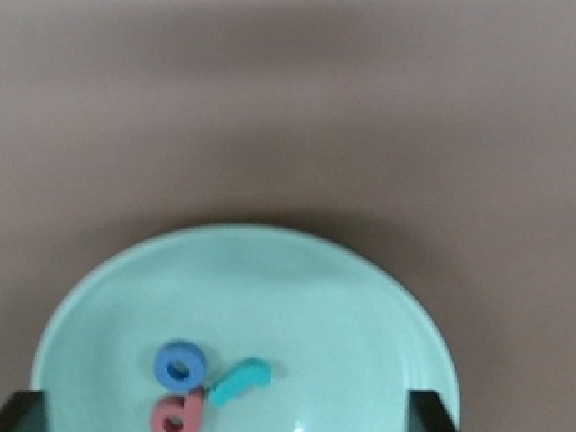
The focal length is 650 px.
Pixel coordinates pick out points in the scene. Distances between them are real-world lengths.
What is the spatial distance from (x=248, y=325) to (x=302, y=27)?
0.141 metres

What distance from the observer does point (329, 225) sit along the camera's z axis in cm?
29.9

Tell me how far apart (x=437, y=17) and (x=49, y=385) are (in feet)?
0.790

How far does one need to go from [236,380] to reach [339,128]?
0.132m

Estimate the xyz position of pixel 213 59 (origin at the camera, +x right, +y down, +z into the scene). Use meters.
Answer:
(-0.032, -0.066, 0.270)

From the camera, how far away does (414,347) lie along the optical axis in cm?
30.5

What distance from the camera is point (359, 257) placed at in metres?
0.276

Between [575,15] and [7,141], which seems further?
[7,141]

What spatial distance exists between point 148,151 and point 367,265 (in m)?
0.108

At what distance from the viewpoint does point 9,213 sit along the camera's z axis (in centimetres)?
29.8

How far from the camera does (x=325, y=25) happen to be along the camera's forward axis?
0.265 meters

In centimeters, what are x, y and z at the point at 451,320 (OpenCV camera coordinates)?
(7.8, 5.0, 31.9)

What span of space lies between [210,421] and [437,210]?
0.156 metres

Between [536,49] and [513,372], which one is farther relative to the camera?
[513,372]

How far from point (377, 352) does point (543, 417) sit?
98 millimetres

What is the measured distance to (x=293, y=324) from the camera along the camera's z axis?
312 millimetres

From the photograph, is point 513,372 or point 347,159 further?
point 513,372

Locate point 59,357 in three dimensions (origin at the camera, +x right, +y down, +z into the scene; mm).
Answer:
(-106, 65, 303)

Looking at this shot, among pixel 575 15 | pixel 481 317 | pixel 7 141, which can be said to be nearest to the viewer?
pixel 575 15

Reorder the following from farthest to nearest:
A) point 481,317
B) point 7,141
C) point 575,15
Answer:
point 481,317
point 7,141
point 575,15

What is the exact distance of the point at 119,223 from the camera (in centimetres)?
30.0

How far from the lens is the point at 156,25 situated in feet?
0.868

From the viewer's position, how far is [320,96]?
27.6 centimetres
